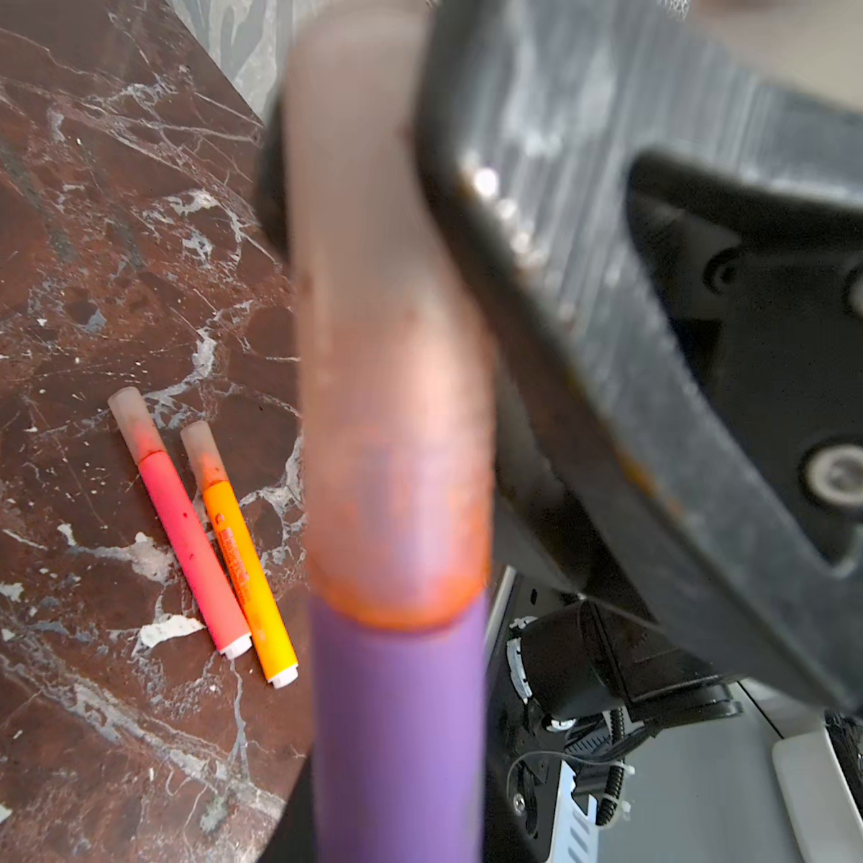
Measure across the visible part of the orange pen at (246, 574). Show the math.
True span: about 13.6 cm
Opposite edges: (191, 423), (287, 684)
Span in pixels = sqrt((287 - 191)^2 + (684 - 423)^2) = 278 px
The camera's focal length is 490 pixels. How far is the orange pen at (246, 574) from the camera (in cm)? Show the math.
Distance from the camera = focal length * true span / span in pixels = 490 * 13.6 / 278 = 24.0 cm
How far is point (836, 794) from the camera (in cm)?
47.9
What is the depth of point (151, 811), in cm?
18.1
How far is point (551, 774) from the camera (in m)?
0.309
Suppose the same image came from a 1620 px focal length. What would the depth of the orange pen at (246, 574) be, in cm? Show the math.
Distance from the camera = focal length * true span / span in pixels = 1620 * 13.6 / 278 = 79.3 cm
